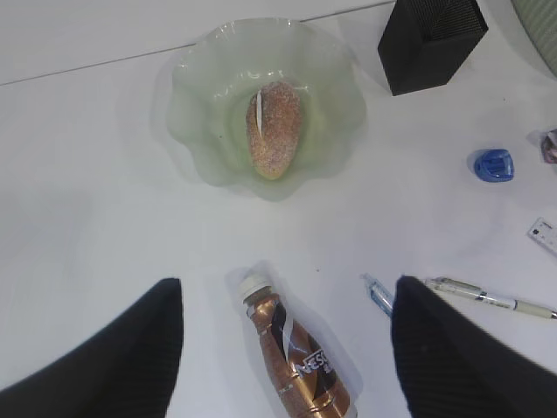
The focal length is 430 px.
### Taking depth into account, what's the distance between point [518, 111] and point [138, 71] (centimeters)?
47.5cm

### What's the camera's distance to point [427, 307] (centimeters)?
10.0cm

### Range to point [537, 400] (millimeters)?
66mm

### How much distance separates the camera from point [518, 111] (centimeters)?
53.1cm

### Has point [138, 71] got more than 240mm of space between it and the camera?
yes

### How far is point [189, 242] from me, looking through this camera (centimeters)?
48.3cm

